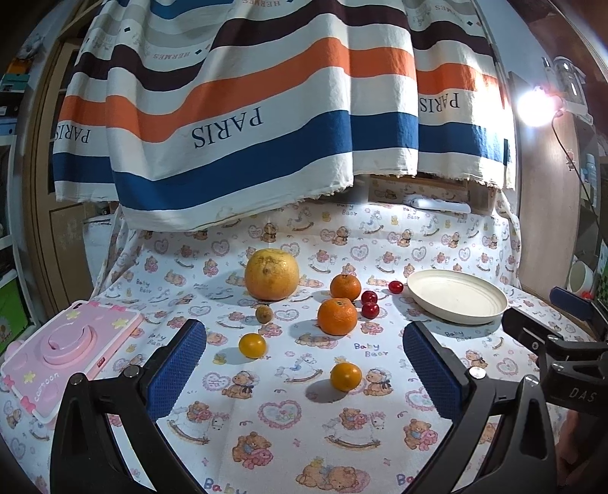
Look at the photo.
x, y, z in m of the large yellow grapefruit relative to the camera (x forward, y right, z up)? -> (0.336, -0.046, -0.026)
